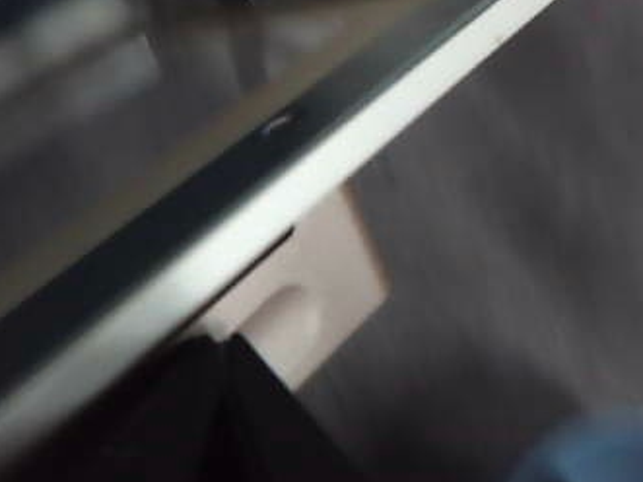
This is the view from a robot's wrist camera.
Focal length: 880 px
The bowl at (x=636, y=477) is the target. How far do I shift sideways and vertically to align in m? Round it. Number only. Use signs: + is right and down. [0.14, 0.13]
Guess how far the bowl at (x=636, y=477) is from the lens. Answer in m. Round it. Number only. 0.29
